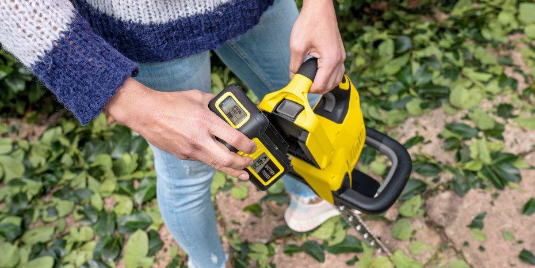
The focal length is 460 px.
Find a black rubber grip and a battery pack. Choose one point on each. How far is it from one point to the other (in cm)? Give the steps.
Black rubber grip: at (393, 176), depth ≈ 69.1 cm
Battery pack: at (256, 132), depth ≈ 55.3 cm
Difference across the image ≈ 21.0 cm
Depth difference = 69.1 - 55.3 = 13.8 cm
Total distance = √(difference across the image² + depth difference²) = √(21.0² + 13.8²) = 25.1 cm
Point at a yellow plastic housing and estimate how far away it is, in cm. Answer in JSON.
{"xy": [324, 137], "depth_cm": 61.4}
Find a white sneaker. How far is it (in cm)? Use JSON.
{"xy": [308, 214], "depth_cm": 94.7}
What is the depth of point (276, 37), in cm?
67.6
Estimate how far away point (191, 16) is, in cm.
53.9
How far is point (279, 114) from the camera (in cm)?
58.6
